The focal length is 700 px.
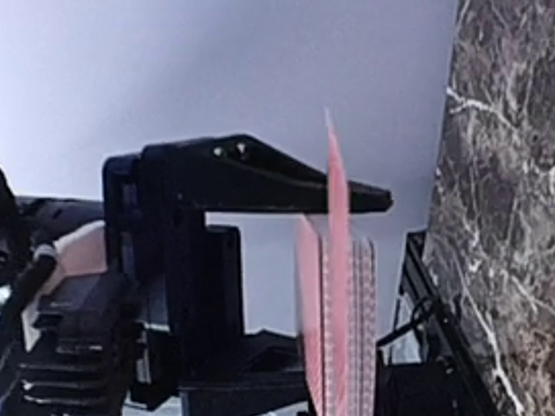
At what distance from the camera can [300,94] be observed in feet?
2.237

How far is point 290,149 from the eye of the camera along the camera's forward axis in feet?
2.320

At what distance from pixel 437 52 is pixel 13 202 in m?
0.493

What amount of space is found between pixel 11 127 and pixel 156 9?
0.640 ft

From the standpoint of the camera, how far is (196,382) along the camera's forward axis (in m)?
0.260

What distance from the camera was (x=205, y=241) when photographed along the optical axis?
0.285 meters

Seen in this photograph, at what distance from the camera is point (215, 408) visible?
260 millimetres

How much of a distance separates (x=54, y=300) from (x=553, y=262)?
0.349 meters

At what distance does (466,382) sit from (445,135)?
0.236 metres

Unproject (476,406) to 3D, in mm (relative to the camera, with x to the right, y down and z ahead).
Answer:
(163, 168, 553)

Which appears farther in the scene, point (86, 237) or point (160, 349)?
point (160, 349)

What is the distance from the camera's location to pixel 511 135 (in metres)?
0.506

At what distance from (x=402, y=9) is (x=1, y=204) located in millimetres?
481

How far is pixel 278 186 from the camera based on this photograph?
245 millimetres

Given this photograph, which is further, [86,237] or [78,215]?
[78,215]

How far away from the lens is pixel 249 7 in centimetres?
64.0

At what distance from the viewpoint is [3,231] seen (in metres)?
0.279

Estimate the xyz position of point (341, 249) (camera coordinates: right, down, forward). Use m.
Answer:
(0.019, 0.012, 0.205)

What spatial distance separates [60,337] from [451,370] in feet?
1.597

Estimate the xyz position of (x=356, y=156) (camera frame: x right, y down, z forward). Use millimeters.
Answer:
(81, -53, 715)
